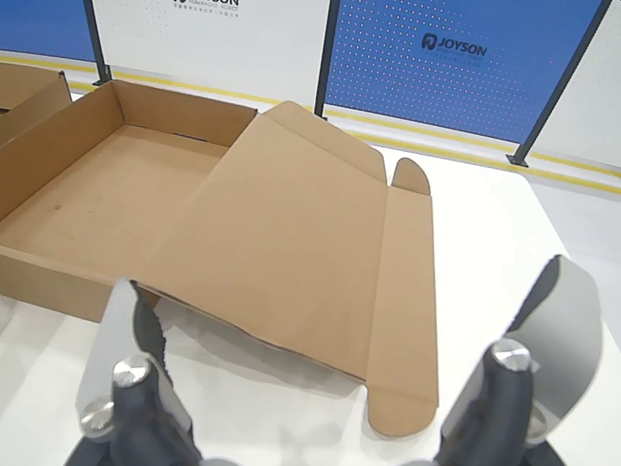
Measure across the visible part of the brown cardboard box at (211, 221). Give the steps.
Actual size ≈ 48.4 cm
Endpoints: (4, 145), (434, 304)
Size in pixels = √((434 - 4)² + (304 - 145)²) = 458 px
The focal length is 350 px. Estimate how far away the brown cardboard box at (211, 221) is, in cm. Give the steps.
Depth = focal length · actual size / size in pixels = 350 · 48.4 / 458 = 37.0 cm
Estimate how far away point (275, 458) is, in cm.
25.1
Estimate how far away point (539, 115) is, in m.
2.29
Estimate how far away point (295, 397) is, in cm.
28.4
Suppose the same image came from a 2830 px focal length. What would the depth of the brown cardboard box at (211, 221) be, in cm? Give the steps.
Depth = focal length · actual size / size in pixels = 2830 · 48.4 / 458 = 299.1 cm
